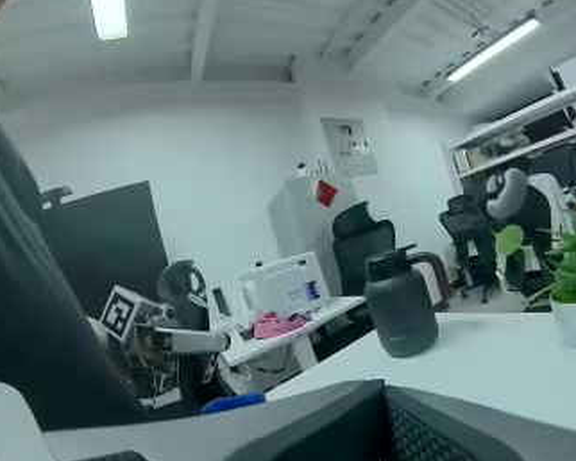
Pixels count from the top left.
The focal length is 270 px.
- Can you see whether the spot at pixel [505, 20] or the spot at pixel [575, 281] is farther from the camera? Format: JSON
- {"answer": "spot at pixel [505, 20]"}
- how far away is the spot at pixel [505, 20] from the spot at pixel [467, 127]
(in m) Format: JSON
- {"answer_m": 1.76}
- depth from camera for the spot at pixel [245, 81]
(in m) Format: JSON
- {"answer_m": 2.44}
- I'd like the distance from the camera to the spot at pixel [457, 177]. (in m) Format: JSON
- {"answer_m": 2.94}
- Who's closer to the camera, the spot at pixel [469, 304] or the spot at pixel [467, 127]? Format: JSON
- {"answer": "spot at pixel [469, 304]"}
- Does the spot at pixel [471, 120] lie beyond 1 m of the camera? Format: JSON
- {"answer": true}
